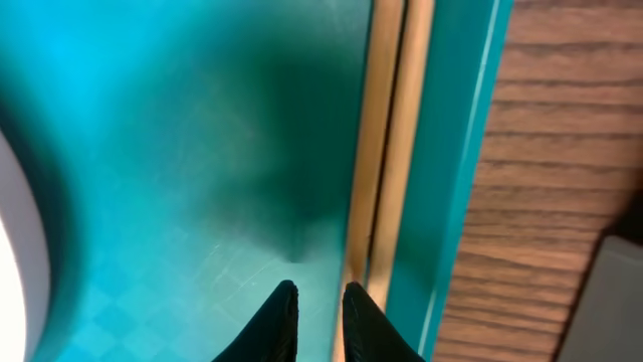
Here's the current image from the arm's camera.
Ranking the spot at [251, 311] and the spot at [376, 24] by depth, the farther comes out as the spot at [251, 311].
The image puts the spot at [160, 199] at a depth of 3.9 inches.
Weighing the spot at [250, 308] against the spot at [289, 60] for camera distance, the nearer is the spot at [289, 60].
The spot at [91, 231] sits 4.1 inches from the camera.
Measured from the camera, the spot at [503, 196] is 4.1 inches away.
